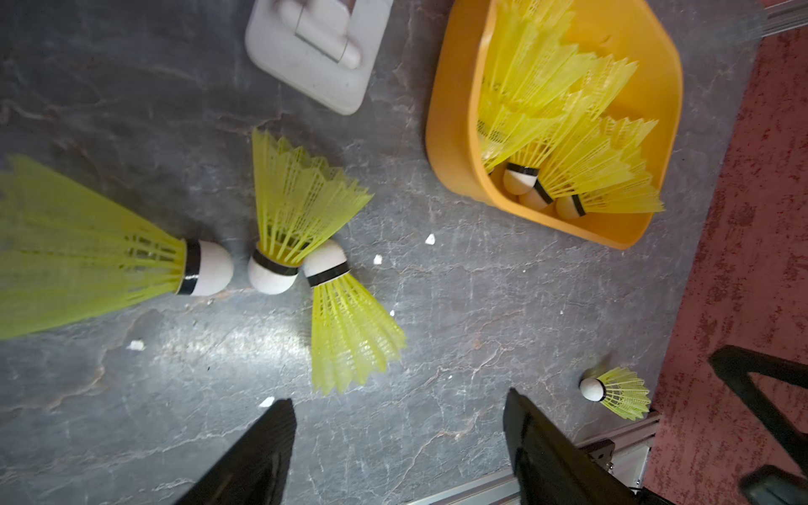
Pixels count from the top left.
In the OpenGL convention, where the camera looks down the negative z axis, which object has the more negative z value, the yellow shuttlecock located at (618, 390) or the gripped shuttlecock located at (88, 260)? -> The yellow shuttlecock
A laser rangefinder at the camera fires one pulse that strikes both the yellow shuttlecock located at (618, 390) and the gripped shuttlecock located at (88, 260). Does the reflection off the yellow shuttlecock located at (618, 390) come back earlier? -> No
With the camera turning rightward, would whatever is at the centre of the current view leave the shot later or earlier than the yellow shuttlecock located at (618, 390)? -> Earlier
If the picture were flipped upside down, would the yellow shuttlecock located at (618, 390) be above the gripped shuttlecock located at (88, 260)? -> Yes
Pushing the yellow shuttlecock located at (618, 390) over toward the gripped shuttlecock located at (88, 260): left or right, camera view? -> Left
